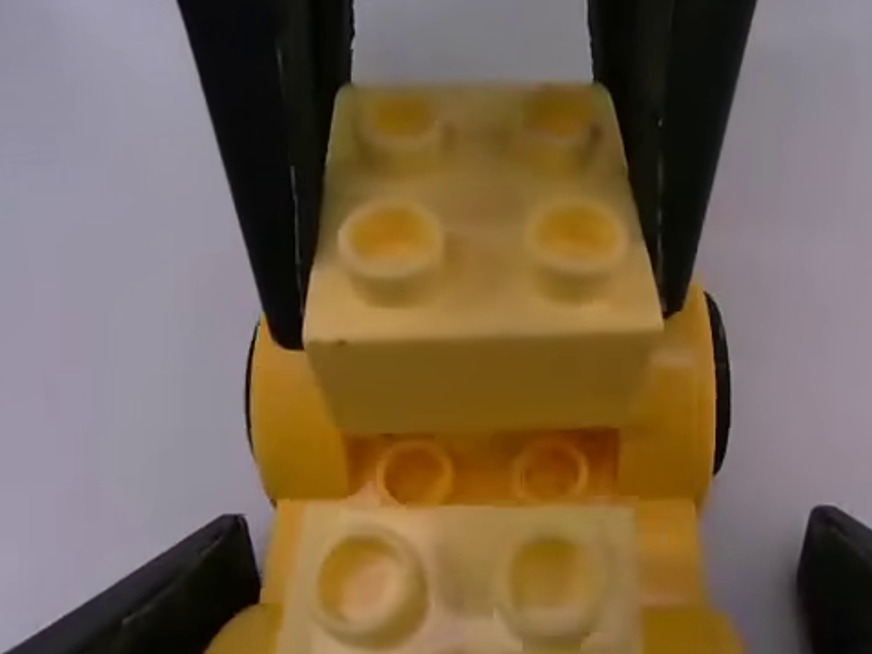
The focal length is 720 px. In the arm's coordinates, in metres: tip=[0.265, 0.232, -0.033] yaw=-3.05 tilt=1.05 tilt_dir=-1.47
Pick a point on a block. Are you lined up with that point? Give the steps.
Block: at (483, 299)
Where the gripper would land if it went straight down: (529, 552)
Gap right in the picture ≈ -0.003 m
Gap up in the picture ≈ 0.011 m
Picture right, in the arm's axes = (cos(yaw), sin(yaw)) = (cos(-3.05), sin(-3.05)) = (-0.996, -0.091)
Picture up, in the arm's axes = (-sin(yaw), cos(yaw)) = (0.091, -0.996)
Move = gap right × picture right + gap up × picture up = -0.003 × (-0.996, -0.091) + 0.011 × (0.091, -0.996) = (0.004, -0.011) m
New position = tip + move = (0.265, 0.232) + (0.004, -0.011) = (0.269, 0.221) m
Distance to move = √(0.004² + (-0.011)²) = 0.012 m
Lined up (within 0.02 m)? 0.012 < 0.02, so yes
